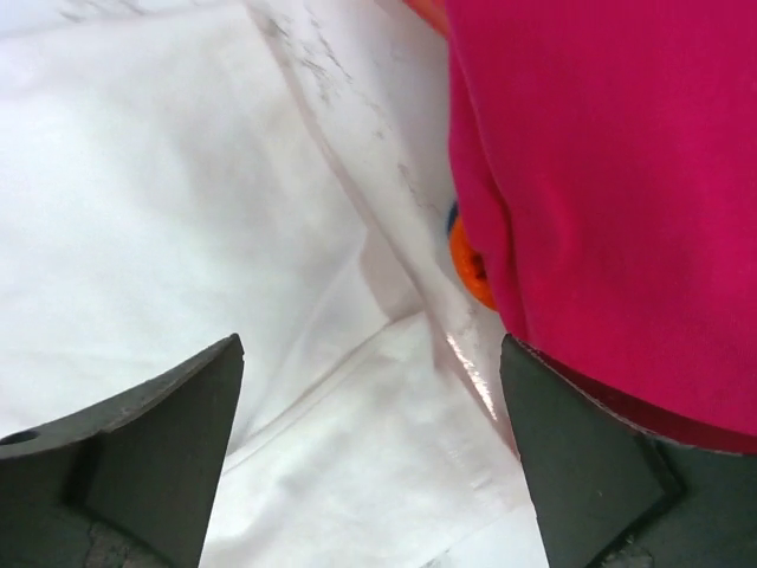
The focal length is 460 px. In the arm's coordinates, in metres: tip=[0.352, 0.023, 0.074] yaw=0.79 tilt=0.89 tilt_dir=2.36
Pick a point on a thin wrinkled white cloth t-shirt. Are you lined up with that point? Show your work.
Thin wrinkled white cloth t-shirt: at (178, 213)
Spot straight below the gripper: (370, 335)
Error right in the picture ~ -0.085 m
Error up in the picture ~ 0.054 m
Picture right, in the arm's axes = (cos(yaw), sin(yaw)) = (cos(0.79), sin(0.79)) = (0.704, 0.710)
Picture up, in the arm's axes = (-sin(yaw), cos(yaw)) = (-0.710, 0.704)
Move = error right * picture right + error up * picture up = -0.085 * (0.704, 0.710) + 0.054 * (-0.710, 0.704) = (-0.098, -0.022) m
Target = tip + move = (0.352, 0.023) + (-0.098, -0.022) = (0.254, 0.001) m
Distance to move = sqrt((-0.098)**2 + (-0.022)**2) = 0.100 m
Lined up (within 0.02 m)? 0.100 >= 0.02, so no
